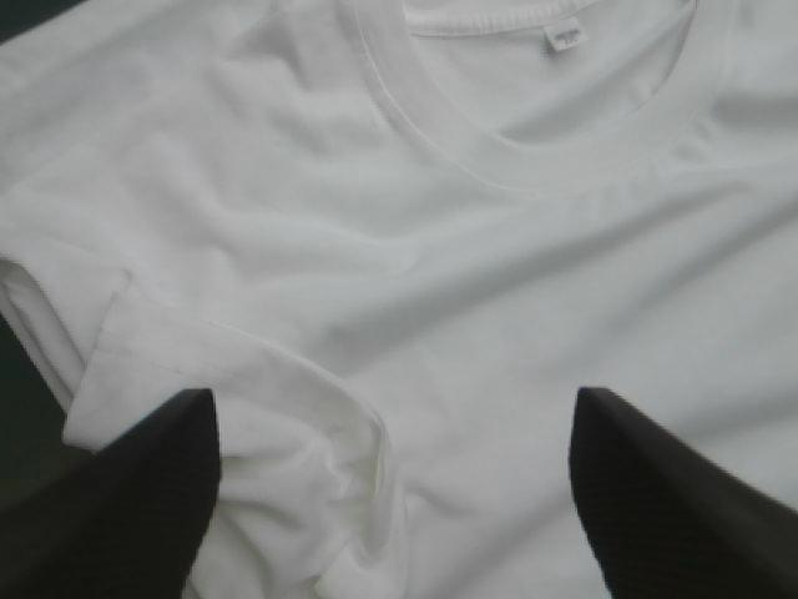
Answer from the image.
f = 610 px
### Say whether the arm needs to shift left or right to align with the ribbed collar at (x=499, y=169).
Right, no doubt.

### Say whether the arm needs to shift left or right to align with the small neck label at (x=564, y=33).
Right, no doubt.

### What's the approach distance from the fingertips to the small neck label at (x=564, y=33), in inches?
Looks like 7.5in.

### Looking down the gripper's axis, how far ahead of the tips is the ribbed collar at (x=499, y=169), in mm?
161mm.

